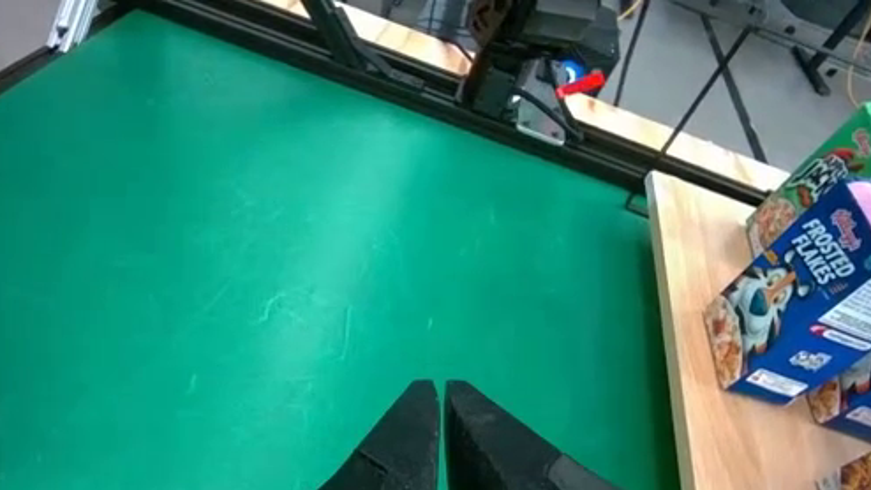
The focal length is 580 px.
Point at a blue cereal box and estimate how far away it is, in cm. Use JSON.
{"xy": [852, 274], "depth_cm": 28.8}
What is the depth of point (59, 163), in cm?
40.3
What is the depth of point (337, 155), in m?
0.490
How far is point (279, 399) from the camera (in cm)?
32.7
